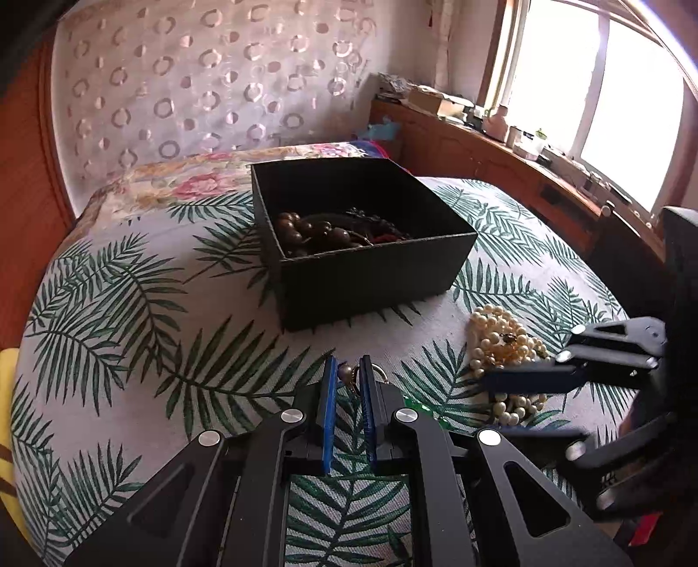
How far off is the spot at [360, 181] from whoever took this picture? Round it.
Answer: Its depth is about 23 cm.
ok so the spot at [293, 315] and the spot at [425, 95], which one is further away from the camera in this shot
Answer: Probably the spot at [425, 95].
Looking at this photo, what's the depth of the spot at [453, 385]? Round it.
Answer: It's 14 cm away.
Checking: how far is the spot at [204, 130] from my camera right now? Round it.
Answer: Estimated at 139 cm.
